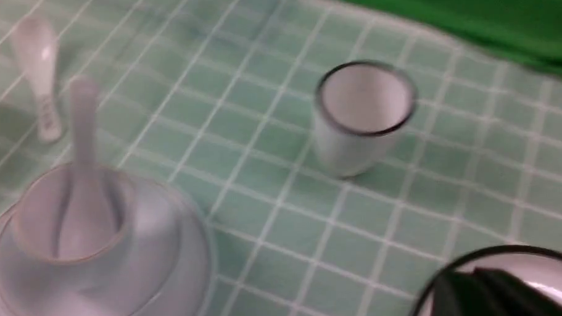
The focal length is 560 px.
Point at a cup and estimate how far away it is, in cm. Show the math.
Pixel: (365, 94)
Edges: (324, 167), (386, 64)
Size in pixels = √((386 − 324)² + (167 − 64)²) = 120 px
Physical size ≈ 9.9 cm
Distance from the camera = focal length × physical size / size in pixels = 560 × 9.9 / 120 = 46.2 cm
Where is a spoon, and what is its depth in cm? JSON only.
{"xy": [33, 39], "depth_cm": 54.5}
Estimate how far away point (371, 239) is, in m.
0.462
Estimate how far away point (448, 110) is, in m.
0.543
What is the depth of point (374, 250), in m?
0.456
